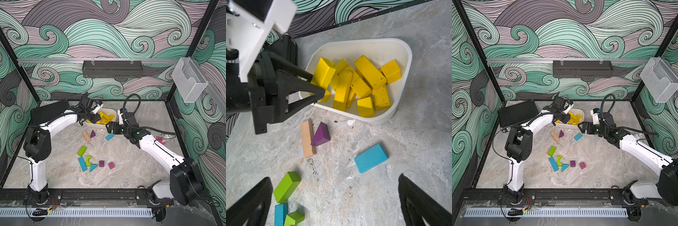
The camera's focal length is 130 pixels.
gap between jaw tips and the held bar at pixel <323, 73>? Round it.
14 centimetres
